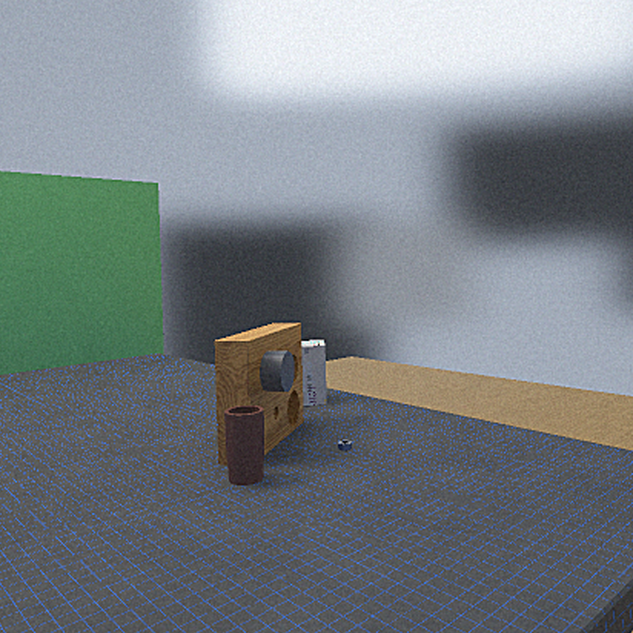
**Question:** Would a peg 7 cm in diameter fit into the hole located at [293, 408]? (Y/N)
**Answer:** N

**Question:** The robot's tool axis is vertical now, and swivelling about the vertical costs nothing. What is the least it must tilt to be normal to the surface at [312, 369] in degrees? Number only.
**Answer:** 90

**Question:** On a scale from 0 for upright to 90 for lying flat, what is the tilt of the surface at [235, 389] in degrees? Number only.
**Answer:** 0

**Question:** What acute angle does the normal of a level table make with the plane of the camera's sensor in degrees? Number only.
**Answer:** 5

